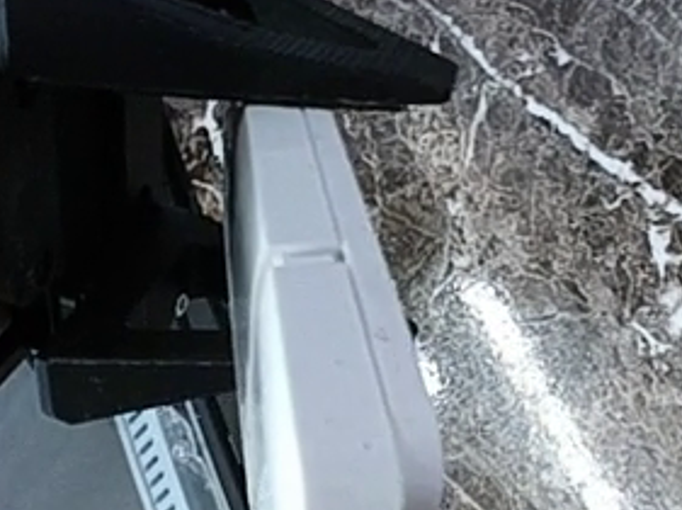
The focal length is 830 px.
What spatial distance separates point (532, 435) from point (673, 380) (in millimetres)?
63

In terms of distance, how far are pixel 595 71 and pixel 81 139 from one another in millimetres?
238

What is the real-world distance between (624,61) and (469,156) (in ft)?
0.271

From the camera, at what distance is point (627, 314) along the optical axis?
0.308 meters

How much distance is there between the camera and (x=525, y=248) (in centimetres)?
34.3

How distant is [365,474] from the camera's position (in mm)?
78

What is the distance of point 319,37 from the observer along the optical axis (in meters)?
0.153

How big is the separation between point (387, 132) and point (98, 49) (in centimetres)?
28.5

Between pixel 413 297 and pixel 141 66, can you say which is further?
pixel 413 297

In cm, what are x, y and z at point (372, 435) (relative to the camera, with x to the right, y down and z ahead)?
(0.3, 1.7, 7.9)

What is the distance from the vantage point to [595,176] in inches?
12.80

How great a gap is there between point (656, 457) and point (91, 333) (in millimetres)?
216

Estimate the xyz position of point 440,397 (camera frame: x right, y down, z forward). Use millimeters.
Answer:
(43, 62, 359)

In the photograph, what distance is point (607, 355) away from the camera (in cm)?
31.0

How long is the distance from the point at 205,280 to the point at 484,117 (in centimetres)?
21.0

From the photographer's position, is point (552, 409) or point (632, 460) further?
point (552, 409)

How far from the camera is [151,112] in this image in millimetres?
193

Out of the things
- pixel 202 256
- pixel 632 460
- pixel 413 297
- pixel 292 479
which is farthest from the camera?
pixel 413 297

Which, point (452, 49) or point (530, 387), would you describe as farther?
point (452, 49)

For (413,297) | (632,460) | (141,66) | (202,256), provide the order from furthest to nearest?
(413,297) > (632,460) > (202,256) > (141,66)

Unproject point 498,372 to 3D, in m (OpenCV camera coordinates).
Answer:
(0.065, 0.050, 0.342)

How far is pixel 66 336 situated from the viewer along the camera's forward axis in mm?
170

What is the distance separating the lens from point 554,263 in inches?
13.07
